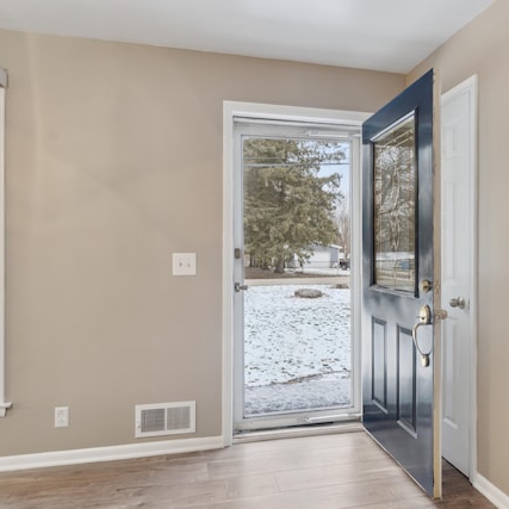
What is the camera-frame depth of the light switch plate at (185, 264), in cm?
263.1
